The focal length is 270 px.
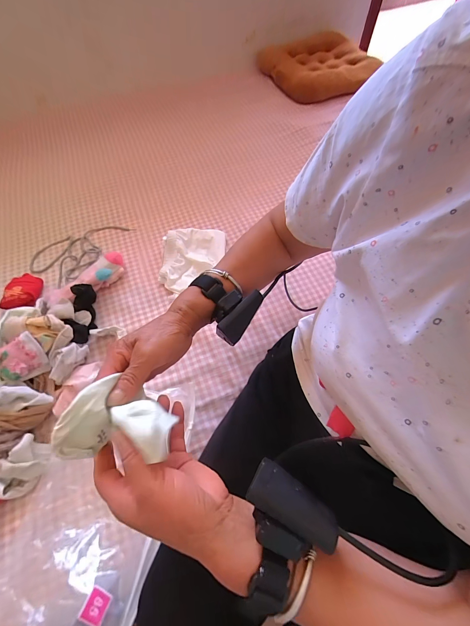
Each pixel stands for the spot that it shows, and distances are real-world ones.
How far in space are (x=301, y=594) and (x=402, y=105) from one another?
32.6cm

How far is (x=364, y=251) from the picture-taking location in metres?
0.198

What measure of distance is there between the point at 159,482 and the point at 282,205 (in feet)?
1.093

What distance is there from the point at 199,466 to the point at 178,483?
2.08 inches

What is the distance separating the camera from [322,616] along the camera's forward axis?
0.189 meters

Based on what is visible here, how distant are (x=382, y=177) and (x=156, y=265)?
0.597 m

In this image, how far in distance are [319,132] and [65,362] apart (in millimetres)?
977

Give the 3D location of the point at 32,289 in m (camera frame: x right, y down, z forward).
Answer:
(-0.474, -0.056, 0.629)

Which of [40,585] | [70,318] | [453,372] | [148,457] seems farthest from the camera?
[70,318]

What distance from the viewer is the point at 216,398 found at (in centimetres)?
54.2

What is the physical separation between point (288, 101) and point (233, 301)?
942mm

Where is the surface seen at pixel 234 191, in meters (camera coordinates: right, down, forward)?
(-0.003, -0.366, 0.807)

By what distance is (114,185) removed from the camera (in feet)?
2.591

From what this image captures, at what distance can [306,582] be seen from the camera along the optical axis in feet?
0.637

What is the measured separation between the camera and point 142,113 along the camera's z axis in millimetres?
944

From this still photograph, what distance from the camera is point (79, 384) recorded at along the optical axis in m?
0.502

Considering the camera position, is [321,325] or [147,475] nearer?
[147,475]

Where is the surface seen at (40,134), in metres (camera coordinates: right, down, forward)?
(-0.854, -0.787, 1.181)

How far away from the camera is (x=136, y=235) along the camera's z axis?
2.419ft

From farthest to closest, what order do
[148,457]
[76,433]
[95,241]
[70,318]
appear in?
1. [95,241]
2. [70,318]
3. [76,433]
4. [148,457]

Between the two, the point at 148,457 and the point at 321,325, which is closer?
the point at 148,457

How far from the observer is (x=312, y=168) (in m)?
0.251

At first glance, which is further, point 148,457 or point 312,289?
point 312,289
